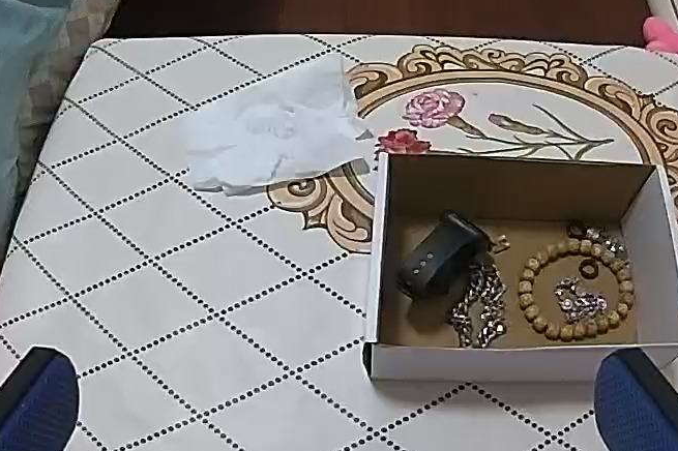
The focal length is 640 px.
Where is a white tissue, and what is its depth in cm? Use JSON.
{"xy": [290, 125], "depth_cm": 46.4}
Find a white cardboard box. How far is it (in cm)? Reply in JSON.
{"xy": [526, 200], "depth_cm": 39.5}
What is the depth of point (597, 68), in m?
0.495
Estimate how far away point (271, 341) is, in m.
0.380
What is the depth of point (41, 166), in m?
0.465
